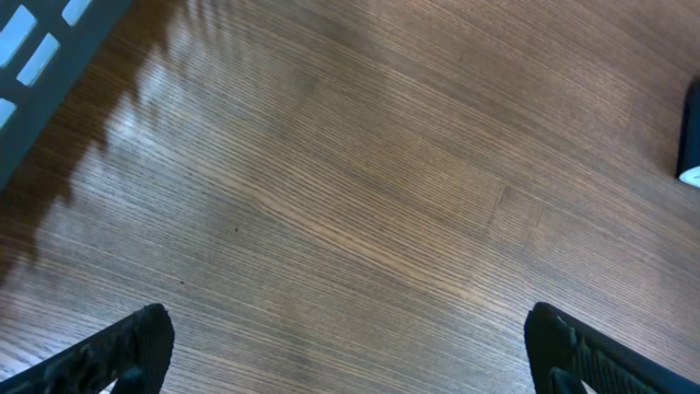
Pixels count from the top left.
Depth reading at the spot at (31, 53)? Answer in centimetres. Use a full sentence.

The camera's distance to the spot at (31, 53) comes out to 15.8 centimeters.

Depth reading at the spot at (433, 364)? Answer in centimetres. Use a full sentence.

The camera's distance to the spot at (433, 364) comes out to 24.7 centimeters.

Depth reading at the spot at (555, 210)? Answer in centimetres. Use a full sentence.

The camera's distance to the spot at (555, 210) comes out to 28.3 centimeters.

Depth reading at the spot at (199, 107)? Answer in centimetres. Use a full sentence.

The camera's distance to the spot at (199, 107) comes out to 23.0 centimeters.

Depth reading at the spot at (224, 182)? Answer in centimetres. Use a full sentence.

The camera's distance to the spot at (224, 182) comes out to 22.9 centimeters.

